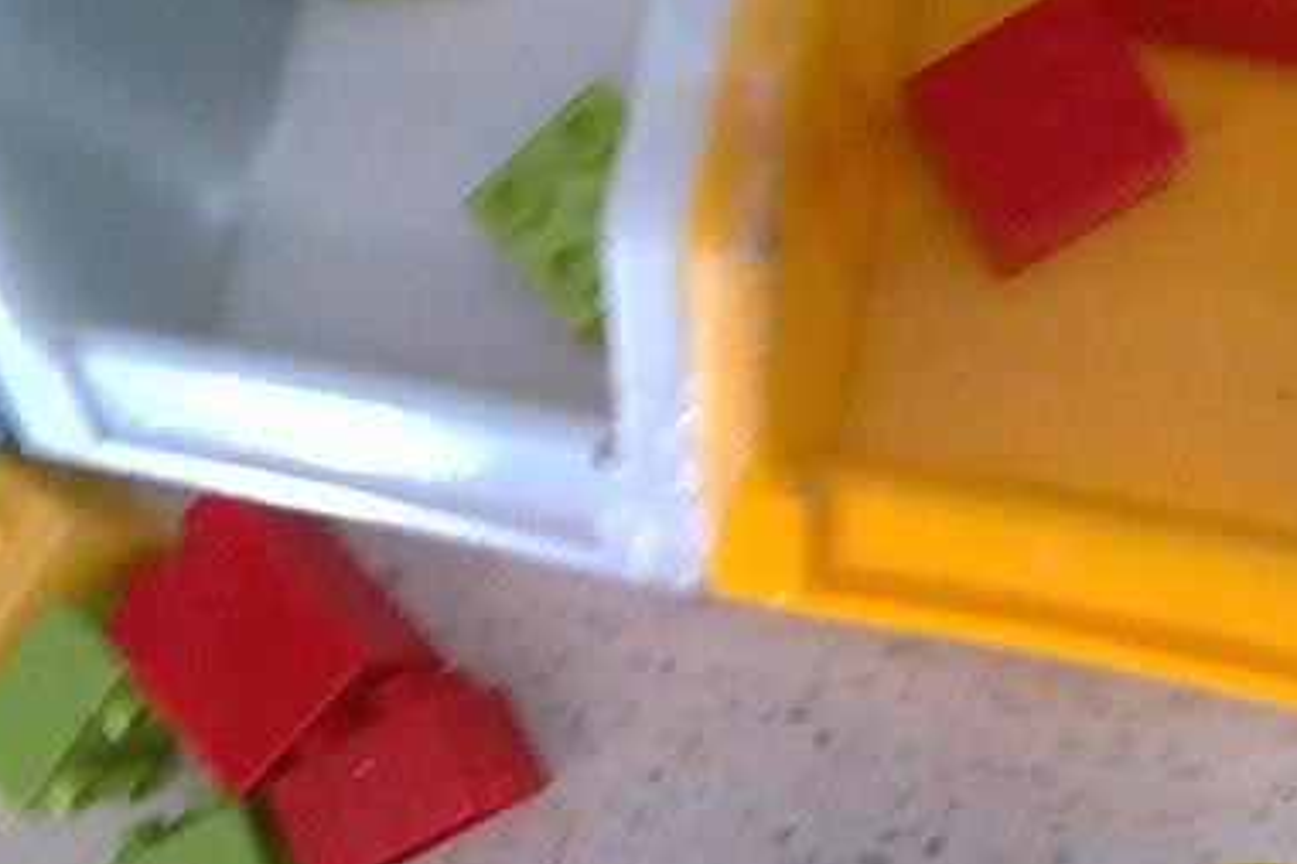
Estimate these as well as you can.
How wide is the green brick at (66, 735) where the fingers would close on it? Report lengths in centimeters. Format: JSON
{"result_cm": 3.4}
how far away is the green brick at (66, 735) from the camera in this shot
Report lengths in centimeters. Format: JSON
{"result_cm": 21.7}
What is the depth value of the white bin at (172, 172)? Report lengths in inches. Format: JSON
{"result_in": 9.2}
